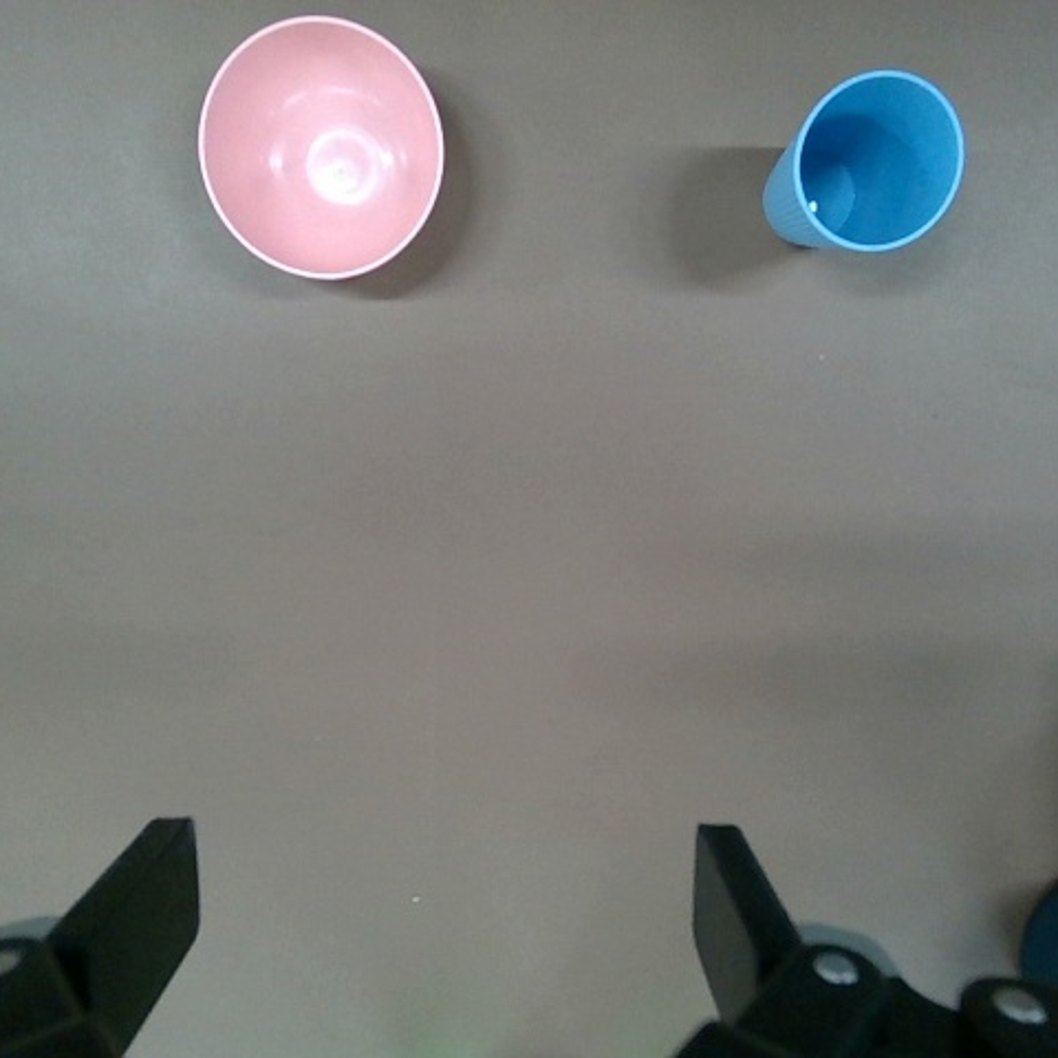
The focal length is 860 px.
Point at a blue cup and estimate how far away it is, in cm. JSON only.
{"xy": [865, 181], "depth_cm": 49.7}
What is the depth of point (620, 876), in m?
0.617
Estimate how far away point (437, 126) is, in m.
0.462
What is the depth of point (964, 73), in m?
0.497
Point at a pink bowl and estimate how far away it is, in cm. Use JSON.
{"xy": [320, 122], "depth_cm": 49.6}
